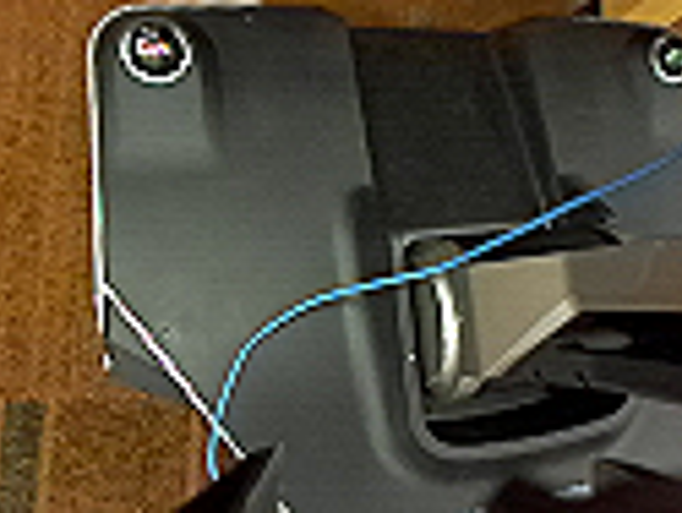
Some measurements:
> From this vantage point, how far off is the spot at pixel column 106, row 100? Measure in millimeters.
406 mm.
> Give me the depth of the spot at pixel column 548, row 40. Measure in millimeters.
518 mm.
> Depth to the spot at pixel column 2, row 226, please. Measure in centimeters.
64.3 cm.
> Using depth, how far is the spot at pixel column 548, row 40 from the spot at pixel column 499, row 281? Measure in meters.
0.353 m.
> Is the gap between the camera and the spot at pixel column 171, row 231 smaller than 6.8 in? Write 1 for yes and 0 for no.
0
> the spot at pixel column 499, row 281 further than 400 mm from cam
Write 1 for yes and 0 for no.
0
